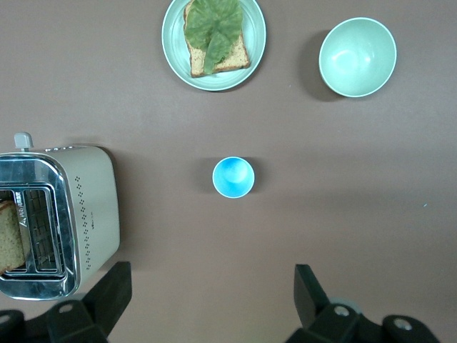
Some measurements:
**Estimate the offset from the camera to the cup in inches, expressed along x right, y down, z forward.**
(0.3, 0.2, 23.0)

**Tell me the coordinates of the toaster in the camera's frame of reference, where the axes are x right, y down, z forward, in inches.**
(-10.9, 2.7, 17.3)

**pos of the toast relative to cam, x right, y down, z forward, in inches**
(-14.1, 4.2, 17.5)

